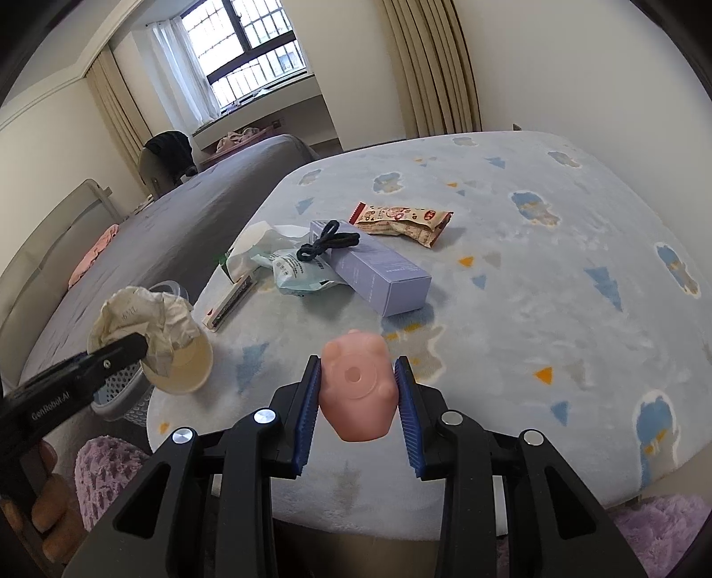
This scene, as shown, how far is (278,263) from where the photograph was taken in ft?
0.815

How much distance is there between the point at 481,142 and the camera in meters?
0.456

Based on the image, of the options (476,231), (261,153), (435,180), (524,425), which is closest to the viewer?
(524,425)

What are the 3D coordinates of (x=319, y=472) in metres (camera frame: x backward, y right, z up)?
(-0.160, -0.026, -0.115)

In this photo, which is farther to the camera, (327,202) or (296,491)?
(327,202)

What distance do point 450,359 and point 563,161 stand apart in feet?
1.478

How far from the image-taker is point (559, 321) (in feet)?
0.581

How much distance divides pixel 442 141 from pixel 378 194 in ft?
0.880

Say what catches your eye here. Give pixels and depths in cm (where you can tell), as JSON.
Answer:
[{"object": "bin", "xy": [120, 400]}, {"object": "pale blue rug", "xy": [534, 276], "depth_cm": 21.2}, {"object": "small carton", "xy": [227, 303], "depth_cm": 29.6}, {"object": "pink rubber pig toy", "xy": [358, 391], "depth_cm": 10.1}, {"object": "light-blue packet", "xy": [298, 271], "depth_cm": 24.1}, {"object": "snack wrapper", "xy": [401, 220], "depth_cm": 28.3}]

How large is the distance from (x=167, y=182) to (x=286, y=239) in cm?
215.8

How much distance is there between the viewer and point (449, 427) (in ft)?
0.227

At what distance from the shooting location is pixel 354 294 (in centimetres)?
26.3

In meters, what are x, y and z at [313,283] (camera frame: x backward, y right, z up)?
(-0.244, -0.040, 0.018)

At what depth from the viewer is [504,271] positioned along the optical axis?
227mm

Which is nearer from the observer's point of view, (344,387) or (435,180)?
(344,387)

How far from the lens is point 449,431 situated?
2.69 inches

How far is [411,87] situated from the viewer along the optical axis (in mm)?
1325

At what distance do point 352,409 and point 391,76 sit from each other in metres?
2.046
